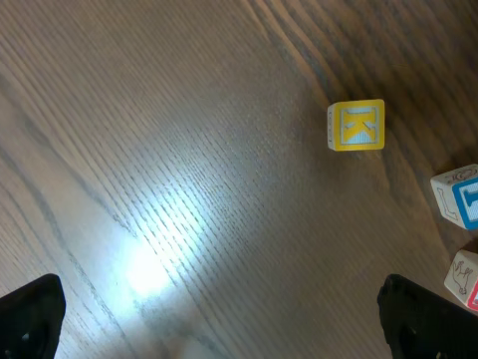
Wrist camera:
Operator: To correct an aim that landed on the yellow cube at (354, 116) when the blue-faced cube at (473, 193) was the target, which way in the image should it move, left or right?
A) right
B) left
Robot: A) right
Operator: If a detector's box slid from the blue-faced cube at (473, 193) onto the yellow cube at (354, 116) by mistake, did it slide right or left?
A) right
B) left
Robot: B) left
